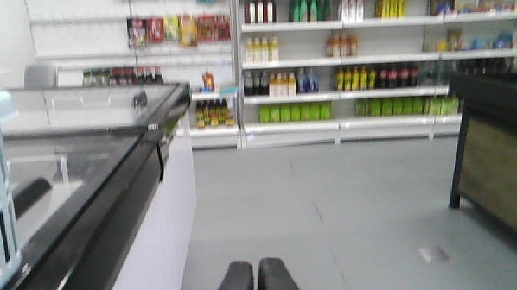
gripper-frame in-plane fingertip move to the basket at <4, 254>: Left: 8.0 in; down: 4.5 in.
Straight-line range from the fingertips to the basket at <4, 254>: 12.4 in.
